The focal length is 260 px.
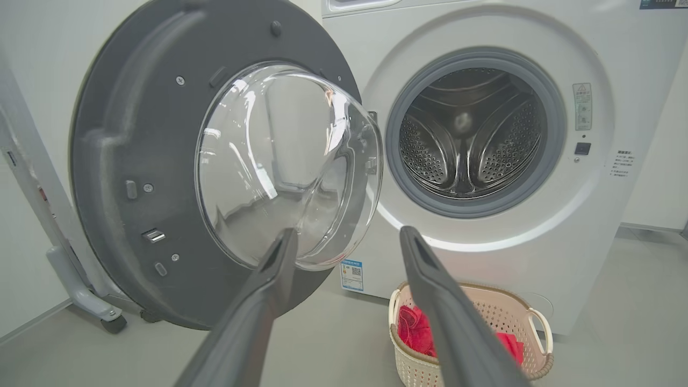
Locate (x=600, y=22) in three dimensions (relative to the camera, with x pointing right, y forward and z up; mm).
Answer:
(367, 350, 263)

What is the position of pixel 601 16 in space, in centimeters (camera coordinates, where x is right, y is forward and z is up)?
(36.6, 34.8, 27.0)

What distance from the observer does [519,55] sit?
402mm

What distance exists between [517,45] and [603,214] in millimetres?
319

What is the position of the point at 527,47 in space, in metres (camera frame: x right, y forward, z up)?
(0.282, 0.392, 0.245)

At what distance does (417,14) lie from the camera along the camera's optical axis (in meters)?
0.412

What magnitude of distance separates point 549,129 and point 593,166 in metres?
0.095

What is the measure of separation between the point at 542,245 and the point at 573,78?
0.288 meters

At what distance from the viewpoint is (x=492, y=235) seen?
527mm

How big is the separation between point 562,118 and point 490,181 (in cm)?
15.4

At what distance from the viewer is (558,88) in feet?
1.318

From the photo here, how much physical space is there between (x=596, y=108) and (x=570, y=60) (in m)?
0.087

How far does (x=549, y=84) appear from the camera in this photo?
404mm

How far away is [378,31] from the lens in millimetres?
437

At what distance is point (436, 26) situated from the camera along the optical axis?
1.378 ft

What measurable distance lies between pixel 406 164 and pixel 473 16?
0.905ft

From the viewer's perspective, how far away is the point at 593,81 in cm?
37.9

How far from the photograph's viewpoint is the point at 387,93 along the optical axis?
19.22 inches
